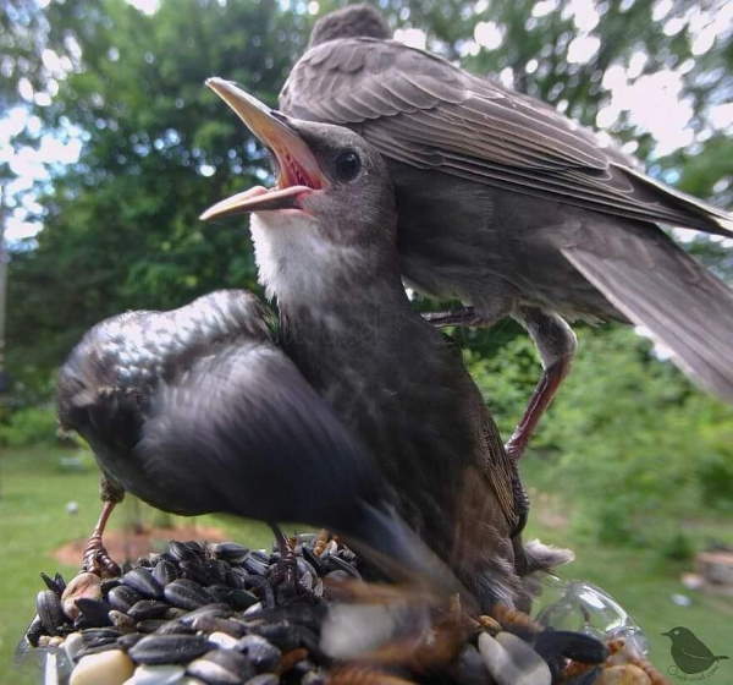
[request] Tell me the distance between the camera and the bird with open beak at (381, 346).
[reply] That's 27.8 centimeters.
